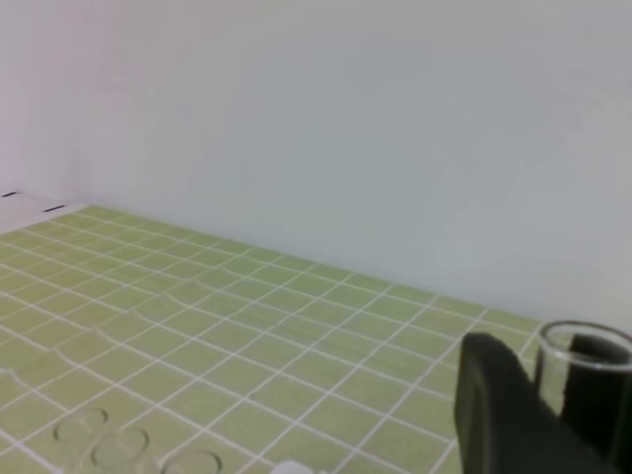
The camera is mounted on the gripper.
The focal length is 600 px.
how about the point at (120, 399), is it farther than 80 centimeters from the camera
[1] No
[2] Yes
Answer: [1] No
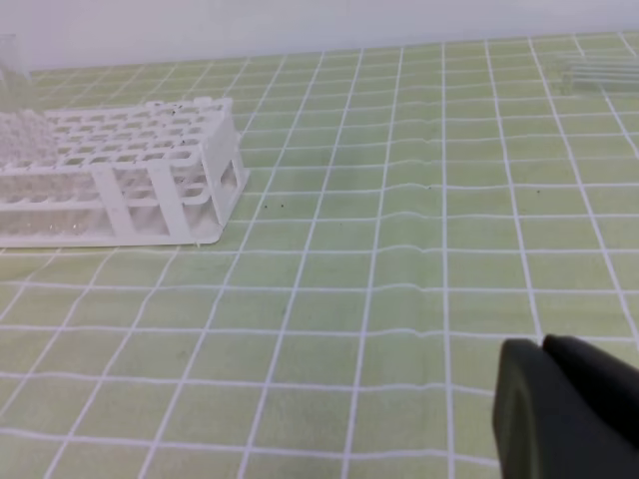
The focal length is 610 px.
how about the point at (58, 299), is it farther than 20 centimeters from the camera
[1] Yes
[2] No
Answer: [1] Yes
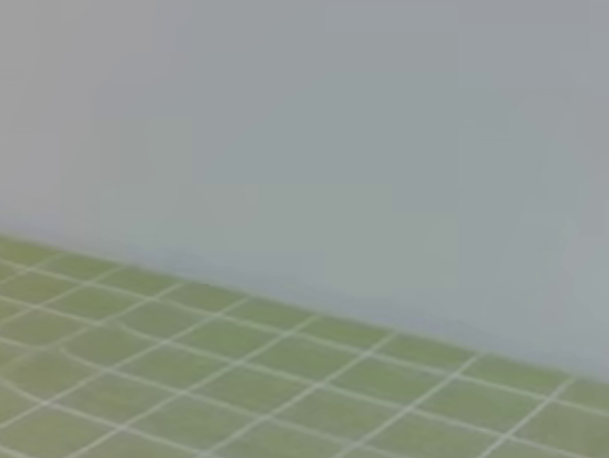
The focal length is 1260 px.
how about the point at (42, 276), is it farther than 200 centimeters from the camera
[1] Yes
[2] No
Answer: [2] No
